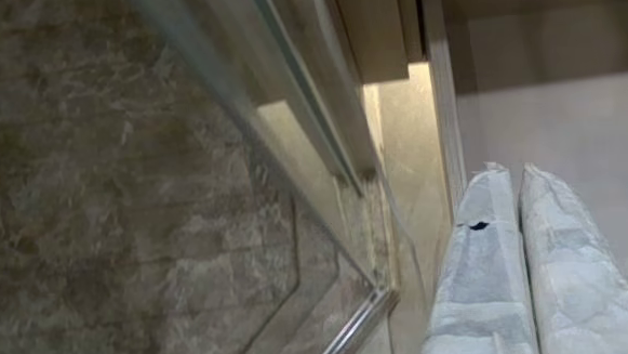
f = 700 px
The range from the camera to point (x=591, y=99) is 0.755 m.
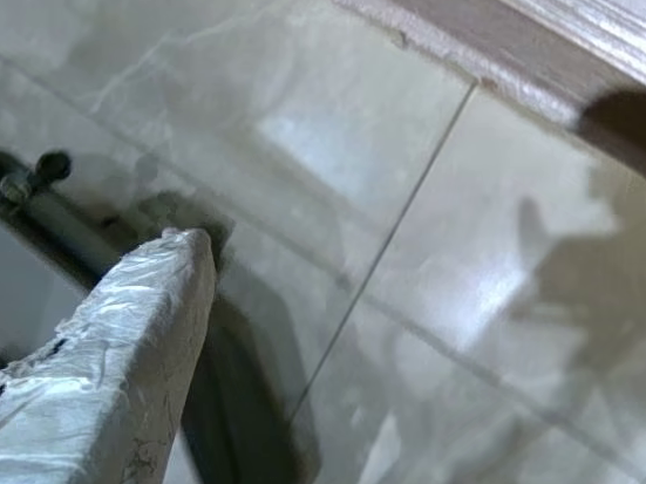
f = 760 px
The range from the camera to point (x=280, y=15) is 0.714 m.
